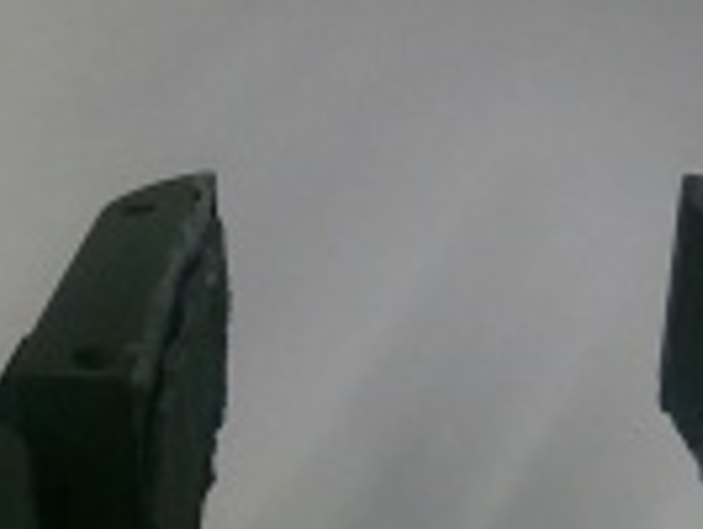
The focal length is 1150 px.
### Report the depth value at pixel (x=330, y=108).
Around 209 millimetres.

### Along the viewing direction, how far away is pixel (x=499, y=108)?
Depth: 210 millimetres.

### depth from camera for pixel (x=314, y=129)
It's about 207 millimetres away.

